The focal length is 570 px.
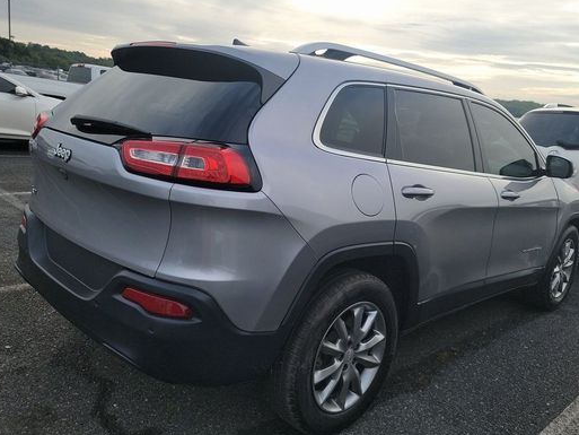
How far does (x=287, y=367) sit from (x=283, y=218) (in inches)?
26.3

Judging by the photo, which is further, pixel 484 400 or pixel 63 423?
pixel 484 400

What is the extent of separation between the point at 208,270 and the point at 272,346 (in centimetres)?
45

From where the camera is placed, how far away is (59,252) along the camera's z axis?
2672 mm

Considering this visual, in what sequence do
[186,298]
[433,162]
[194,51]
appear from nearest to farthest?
[186,298], [194,51], [433,162]

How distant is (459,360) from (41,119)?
2.85 m

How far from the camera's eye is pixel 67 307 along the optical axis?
8.41 ft

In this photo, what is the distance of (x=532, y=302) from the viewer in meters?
4.56

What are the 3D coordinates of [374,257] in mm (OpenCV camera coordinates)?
(400, 186, 2685)

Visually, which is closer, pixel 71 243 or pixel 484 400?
pixel 71 243

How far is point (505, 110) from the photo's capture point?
12.7 feet

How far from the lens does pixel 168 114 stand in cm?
237

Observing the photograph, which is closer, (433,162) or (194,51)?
(194,51)

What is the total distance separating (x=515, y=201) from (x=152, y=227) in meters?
2.46

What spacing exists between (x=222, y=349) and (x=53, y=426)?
0.97 metres

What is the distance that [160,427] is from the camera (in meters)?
2.65

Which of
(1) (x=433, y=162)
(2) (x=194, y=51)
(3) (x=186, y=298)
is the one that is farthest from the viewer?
(1) (x=433, y=162)

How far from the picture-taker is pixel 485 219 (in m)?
3.36

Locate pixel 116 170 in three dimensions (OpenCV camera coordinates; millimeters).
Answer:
(-677, -186, 2269)

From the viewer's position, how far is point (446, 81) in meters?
3.40

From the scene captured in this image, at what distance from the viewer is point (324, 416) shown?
2.62 metres

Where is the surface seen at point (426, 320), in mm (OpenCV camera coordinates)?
(758, 569, 3151)

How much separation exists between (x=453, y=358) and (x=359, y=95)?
185 centimetres
